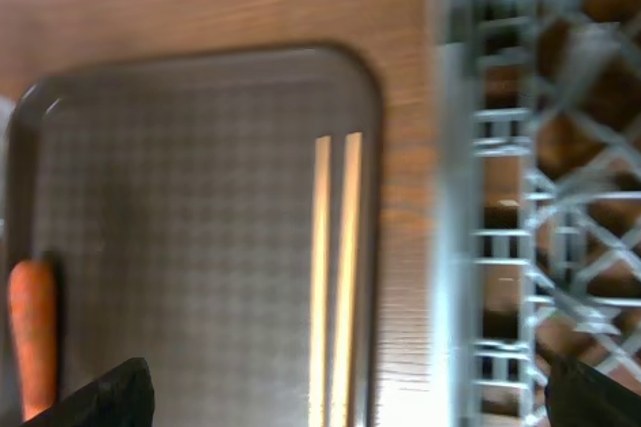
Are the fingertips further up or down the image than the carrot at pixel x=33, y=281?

down

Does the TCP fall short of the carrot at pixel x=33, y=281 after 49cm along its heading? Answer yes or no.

no

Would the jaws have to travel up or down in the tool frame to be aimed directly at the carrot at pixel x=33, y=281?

down

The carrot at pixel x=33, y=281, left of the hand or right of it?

left

